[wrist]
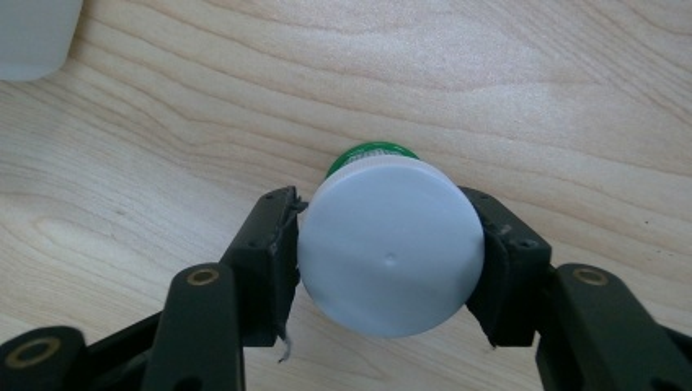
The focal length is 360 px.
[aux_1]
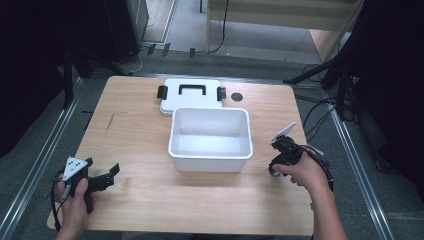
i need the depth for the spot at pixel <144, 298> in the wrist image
~14.4 centimetres
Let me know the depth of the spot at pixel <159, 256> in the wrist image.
~13.9 centimetres
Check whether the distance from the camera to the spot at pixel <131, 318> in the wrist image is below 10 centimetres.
no
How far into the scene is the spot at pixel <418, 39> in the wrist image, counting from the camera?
~11.6 centimetres
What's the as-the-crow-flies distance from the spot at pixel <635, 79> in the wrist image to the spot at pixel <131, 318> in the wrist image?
~20.8 centimetres
